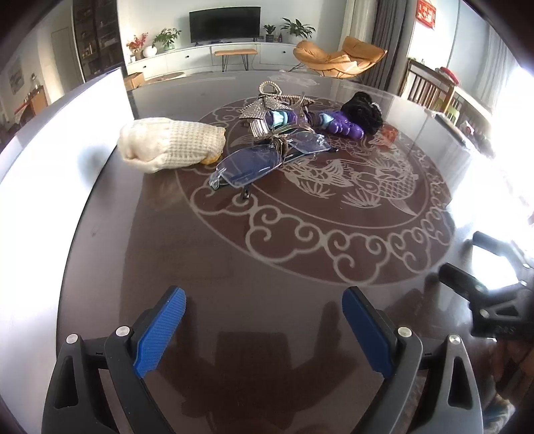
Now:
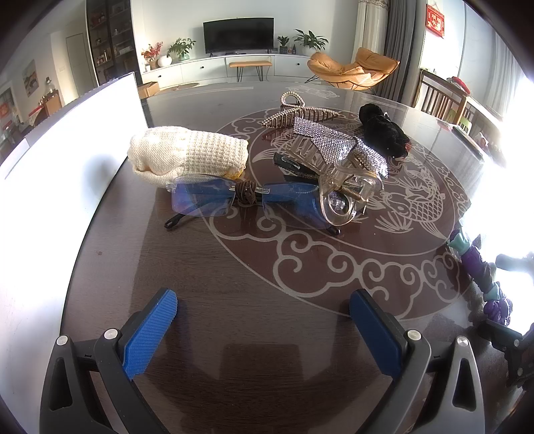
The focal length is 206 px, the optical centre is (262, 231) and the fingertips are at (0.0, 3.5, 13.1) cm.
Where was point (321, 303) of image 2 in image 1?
[288, 267]
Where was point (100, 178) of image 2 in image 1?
[93, 166]
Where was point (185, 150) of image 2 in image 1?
[168, 138]
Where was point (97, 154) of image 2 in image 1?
[89, 145]
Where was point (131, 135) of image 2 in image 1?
[121, 127]
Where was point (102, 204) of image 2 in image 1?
[94, 190]
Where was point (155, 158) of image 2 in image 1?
[142, 146]
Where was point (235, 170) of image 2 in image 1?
[214, 155]
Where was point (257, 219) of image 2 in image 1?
[232, 196]
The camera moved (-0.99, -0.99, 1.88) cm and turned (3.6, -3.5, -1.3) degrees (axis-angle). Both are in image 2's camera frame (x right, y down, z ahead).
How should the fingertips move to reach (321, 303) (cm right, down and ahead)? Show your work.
In image 1: (288, 267)
Lens distortion: too large to triangulate
Depth ≈ 11.4 cm
Right of the camera ≈ 3.5 cm
Down from the camera ≈ 4.3 cm
Offset = (right, down, depth) − fingertips = (3.5, 4.3, 11.4) − (0.0, 3.5, 13.1) = (3.5, 0.8, -1.7) cm
Is that point where the fingertips would close? maybe
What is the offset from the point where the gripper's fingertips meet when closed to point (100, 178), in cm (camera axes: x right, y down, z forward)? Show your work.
In image 1: (93, 166)
Lens distortion: too large to triangulate
Depth ≈ 16.2 cm
Right of the camera ≈ -17.0 cm
Down from the camera ≈ -5.6 cm
Offset = (right, down, depth) − fingertips = (-17.0, -5.6, 16.2) − (0.0, 3.5, 13.1) = (-17.0, -9.1, 3.1) cm
Is that point where the fingertips would close? no
